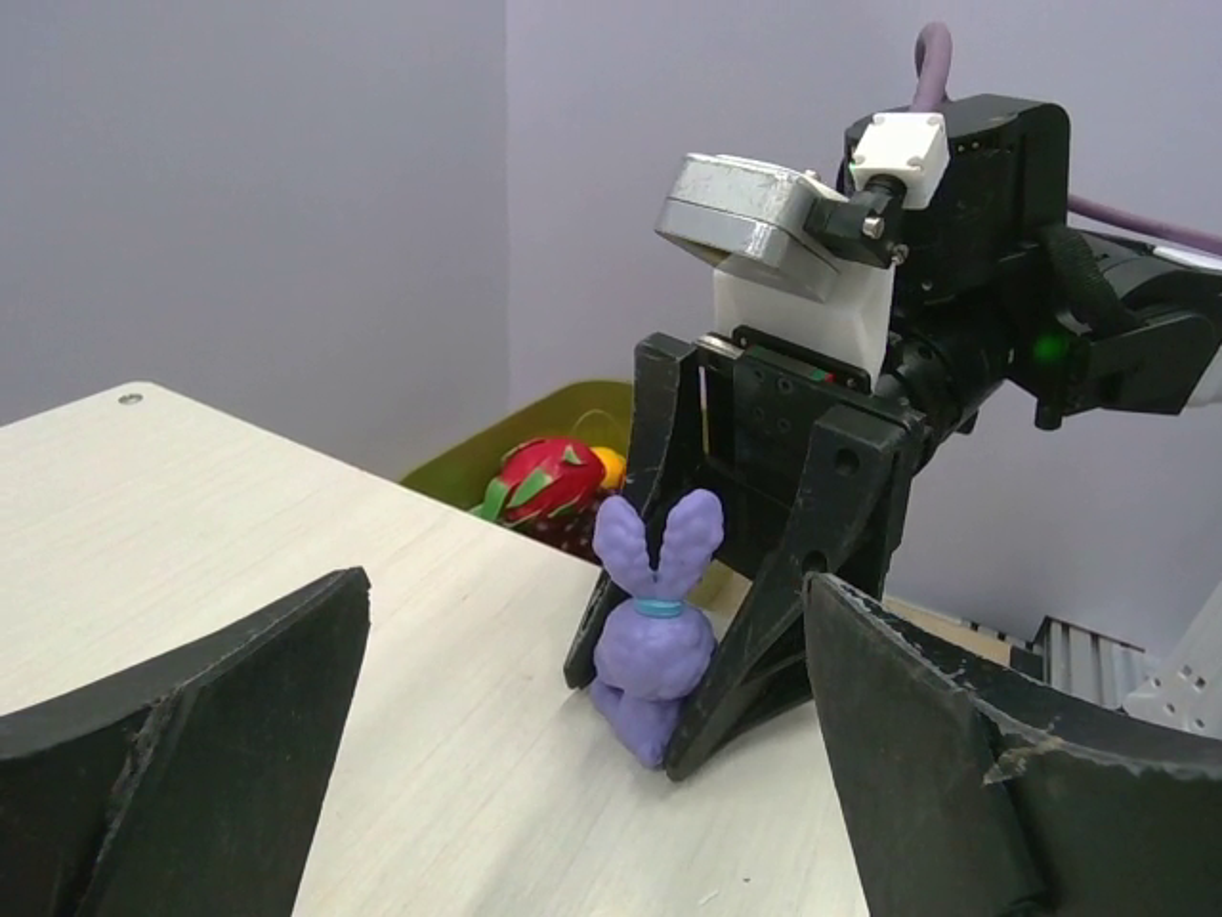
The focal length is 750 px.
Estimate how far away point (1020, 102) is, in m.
0.24
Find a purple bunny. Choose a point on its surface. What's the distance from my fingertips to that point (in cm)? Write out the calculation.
Where the fingertips would meet: pixel (581, 588), depth ~ 14.8 cm
Purple bunny: pixel (655, 648), depth ~ 21.9 cm
Ahead = object depth - fingertip depth = 21.9 - 14.8 = 7.1 cm
Right of the fingertips ~ 1.8 cm
Down from the fingertips ~ 3.0 cm
Total distance = sqrt(ahead**2 + right**2 + down**2) = sqrt(7.1**2 + 1.8**2 + 3.0**2) = 7.9 cm
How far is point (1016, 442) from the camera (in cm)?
76.9
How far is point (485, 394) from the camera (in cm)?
102.0
